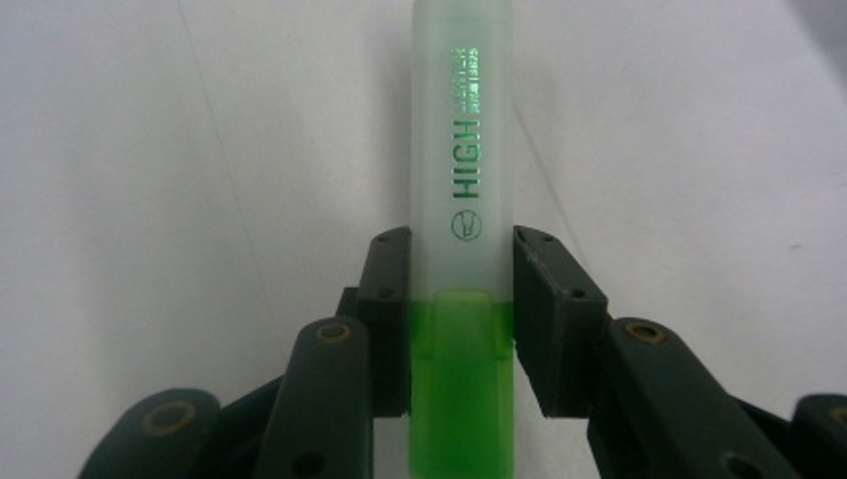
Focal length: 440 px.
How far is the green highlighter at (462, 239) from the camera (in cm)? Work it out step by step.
True size ≈ 1.9 cm
Edges: (412, 239), (510, 239)
Size in pixels = 510 − 412 = 98 px
Distance = focal length × true size ÷ size in pixels = 440 × 1.9 ÷ 98 = 8.5 cm
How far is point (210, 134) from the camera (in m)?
0.136
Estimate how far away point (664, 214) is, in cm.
13.4
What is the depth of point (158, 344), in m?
0.124
